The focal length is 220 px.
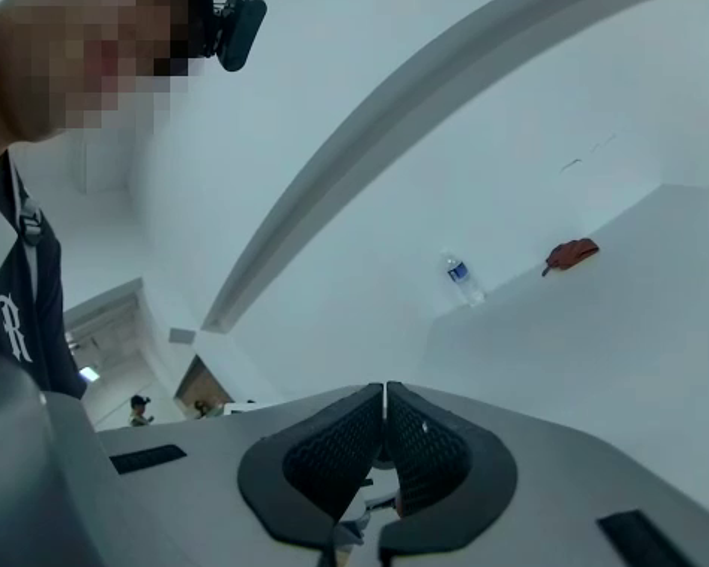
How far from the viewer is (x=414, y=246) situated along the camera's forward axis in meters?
0.704

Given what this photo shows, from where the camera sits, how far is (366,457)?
0.090 metres

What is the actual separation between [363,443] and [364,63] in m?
0.708

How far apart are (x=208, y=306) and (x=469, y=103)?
151.5 centimetres

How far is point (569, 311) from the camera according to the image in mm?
340

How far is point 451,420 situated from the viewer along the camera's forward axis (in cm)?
7.0

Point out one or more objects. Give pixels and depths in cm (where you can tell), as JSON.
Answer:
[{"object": "red cloth", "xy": [570, 252], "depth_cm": 44.0}, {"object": "water bottle", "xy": [461, 279]}]

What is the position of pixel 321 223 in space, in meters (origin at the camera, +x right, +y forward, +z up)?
(-0.124, 0.819, 0.224)

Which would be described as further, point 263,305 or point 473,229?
point 263,305

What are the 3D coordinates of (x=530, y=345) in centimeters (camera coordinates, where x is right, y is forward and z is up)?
(34.4, 36.3, -12.7)

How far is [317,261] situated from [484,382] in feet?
2.338

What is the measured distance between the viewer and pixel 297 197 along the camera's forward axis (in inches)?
30.03

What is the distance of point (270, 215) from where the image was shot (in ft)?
2.483

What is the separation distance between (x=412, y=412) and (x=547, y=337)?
0.435m

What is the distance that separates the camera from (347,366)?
1.071 m

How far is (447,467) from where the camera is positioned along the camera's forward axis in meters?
0.061

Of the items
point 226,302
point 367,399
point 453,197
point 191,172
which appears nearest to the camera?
point 367,399

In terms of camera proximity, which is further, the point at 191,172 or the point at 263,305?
the point at 263,305
